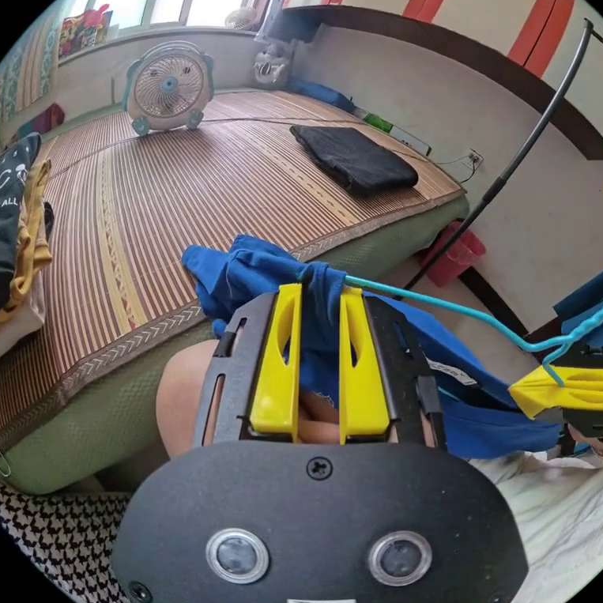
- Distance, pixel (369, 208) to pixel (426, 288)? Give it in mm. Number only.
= 1097
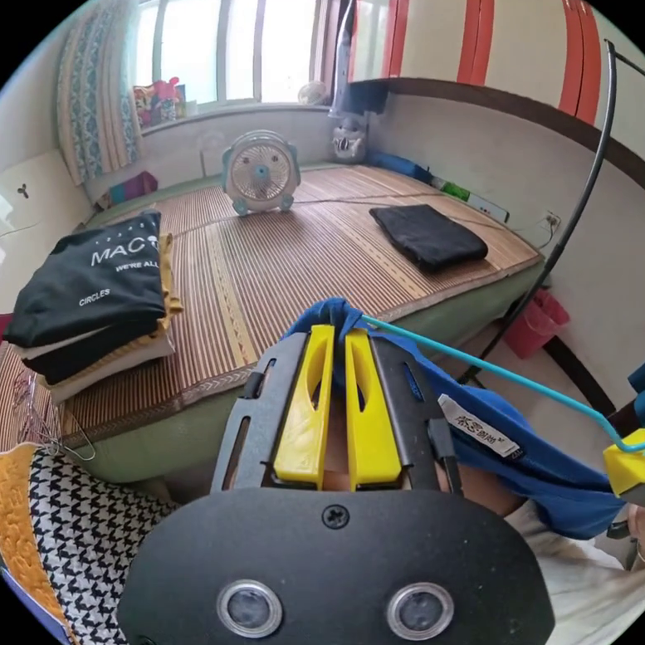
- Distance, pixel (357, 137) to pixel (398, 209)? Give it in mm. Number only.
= 1581
